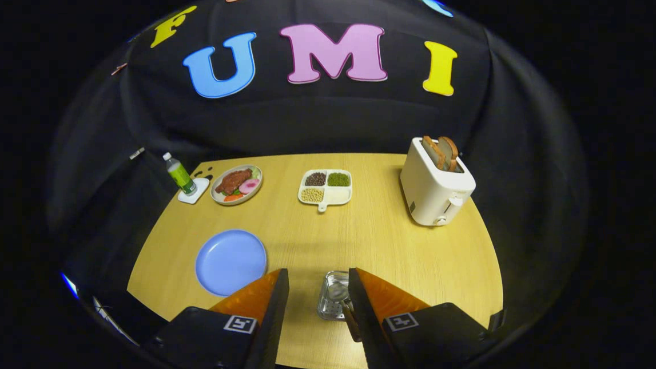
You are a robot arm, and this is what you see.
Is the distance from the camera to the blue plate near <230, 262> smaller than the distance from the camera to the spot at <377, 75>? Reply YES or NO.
YES
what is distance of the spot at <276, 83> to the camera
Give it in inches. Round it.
23
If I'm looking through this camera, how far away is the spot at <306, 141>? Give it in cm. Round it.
77
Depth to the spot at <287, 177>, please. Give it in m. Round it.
0.65
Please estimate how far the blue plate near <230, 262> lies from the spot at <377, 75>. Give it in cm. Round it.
80
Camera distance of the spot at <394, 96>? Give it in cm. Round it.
61
